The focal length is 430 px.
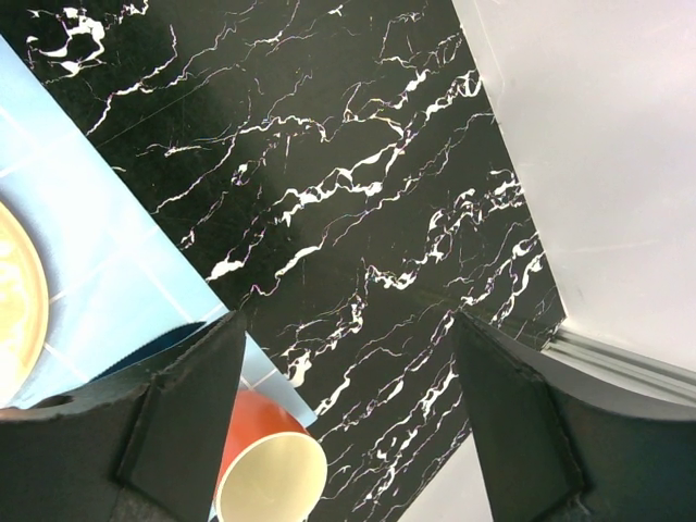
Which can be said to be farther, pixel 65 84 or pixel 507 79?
pixel 507 79

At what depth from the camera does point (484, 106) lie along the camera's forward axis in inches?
18.87

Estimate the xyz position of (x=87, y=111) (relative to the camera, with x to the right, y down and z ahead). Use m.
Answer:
(-0.182, -0.106, 0.290)

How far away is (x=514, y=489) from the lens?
0.311 feet

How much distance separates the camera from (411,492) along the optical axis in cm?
52.2

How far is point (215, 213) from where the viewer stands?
1.138 feet

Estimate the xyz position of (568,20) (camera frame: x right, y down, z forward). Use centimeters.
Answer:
(18.9, -21.5, 36.9)

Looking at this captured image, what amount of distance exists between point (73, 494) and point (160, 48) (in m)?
0.33

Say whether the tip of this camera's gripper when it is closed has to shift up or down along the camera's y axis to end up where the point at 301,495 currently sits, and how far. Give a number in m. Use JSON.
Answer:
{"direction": "down", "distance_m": 0.157}

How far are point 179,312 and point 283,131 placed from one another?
0.17 metres

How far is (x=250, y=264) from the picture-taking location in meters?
0.37

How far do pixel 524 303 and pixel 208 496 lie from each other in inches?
21.16

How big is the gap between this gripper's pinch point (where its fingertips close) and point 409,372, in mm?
359

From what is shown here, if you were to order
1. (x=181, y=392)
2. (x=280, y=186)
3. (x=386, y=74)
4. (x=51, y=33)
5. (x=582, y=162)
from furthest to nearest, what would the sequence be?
(x=582, y=162)
(x=386, y=74)
(x=280, y=186)
(x=51, y=33)
(x=181, y=392)

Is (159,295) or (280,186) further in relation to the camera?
(280,186)

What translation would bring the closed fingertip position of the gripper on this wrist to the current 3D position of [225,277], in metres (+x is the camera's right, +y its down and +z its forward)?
(-0.105, -0.009, 0.210)

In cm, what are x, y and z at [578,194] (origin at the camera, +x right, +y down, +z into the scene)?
(25.5, -8.1, 47.8)

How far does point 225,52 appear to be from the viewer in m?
0.33

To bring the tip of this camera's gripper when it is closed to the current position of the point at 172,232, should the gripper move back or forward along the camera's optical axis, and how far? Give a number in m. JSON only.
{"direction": "forward", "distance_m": 0.183}

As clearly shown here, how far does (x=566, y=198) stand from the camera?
1.619 ft

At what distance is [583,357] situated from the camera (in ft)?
2.04

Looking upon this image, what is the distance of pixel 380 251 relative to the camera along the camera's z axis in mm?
438

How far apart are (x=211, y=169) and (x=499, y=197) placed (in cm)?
34.2

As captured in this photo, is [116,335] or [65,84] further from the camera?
[116,335]

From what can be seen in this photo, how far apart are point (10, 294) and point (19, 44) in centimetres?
16.0

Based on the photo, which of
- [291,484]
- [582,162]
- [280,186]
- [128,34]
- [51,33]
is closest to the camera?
[51,33]

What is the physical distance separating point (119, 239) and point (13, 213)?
0.209ft
